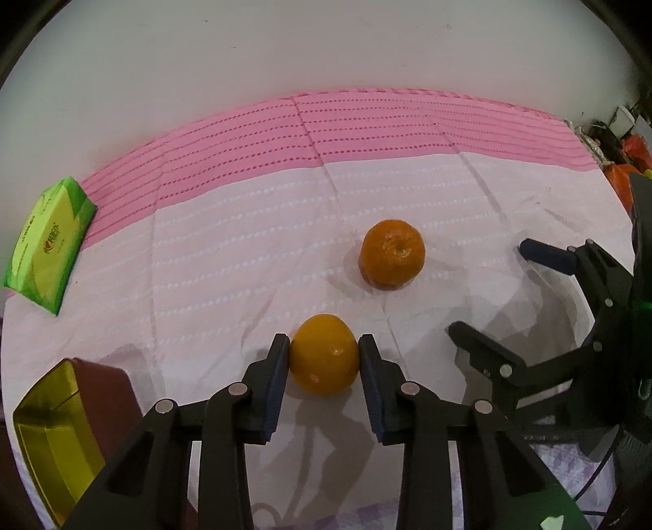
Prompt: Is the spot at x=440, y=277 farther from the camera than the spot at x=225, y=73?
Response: No

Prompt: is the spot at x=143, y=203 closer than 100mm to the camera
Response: No

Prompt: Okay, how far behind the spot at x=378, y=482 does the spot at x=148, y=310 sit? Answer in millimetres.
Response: 42mm

